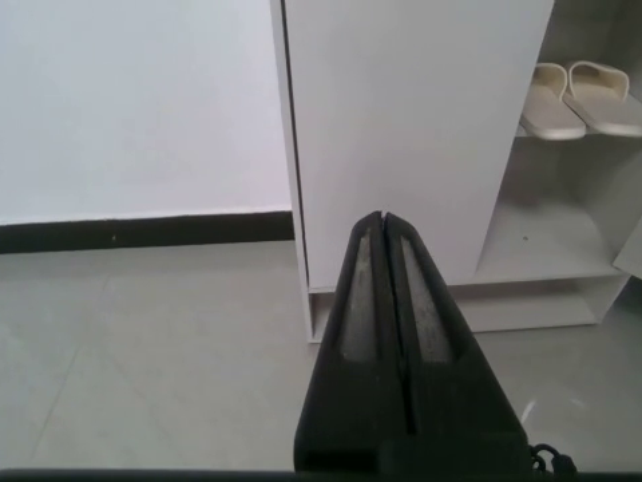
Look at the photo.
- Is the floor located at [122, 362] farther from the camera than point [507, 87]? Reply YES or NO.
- YES
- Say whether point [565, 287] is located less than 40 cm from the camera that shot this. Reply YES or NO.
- NO
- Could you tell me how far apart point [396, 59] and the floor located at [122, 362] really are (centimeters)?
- ~65.3 cm
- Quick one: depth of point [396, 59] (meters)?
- Somewhere near 0.439 m.
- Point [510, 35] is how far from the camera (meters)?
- About 0.428 m.
